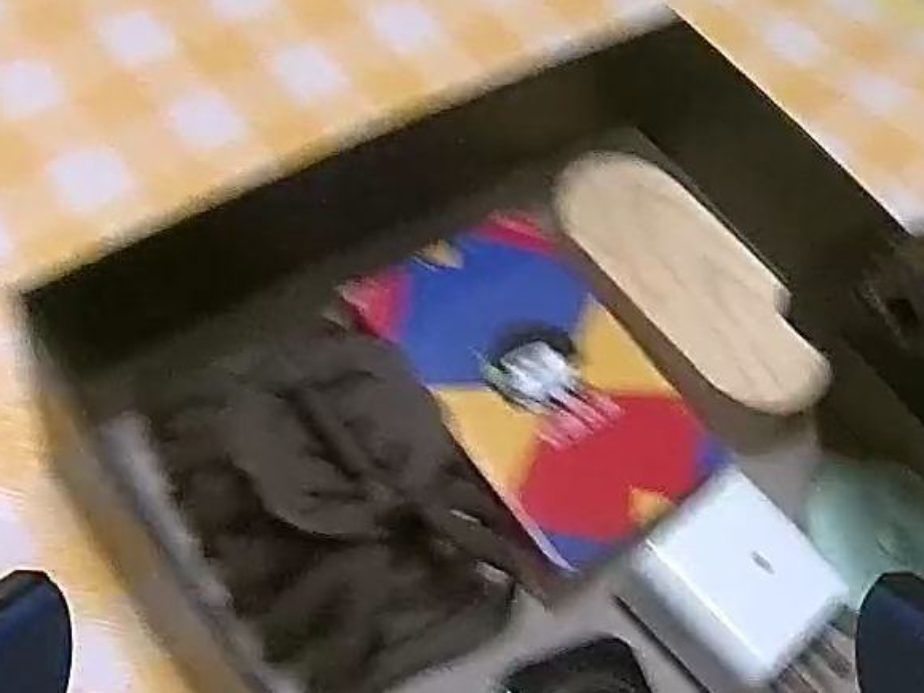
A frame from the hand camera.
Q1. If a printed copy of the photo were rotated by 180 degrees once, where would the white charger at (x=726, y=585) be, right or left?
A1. Left

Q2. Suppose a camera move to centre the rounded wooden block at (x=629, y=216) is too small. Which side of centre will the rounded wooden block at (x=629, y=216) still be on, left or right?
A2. Right

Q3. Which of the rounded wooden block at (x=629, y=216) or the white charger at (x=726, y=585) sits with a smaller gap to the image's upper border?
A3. The rounded wooden block

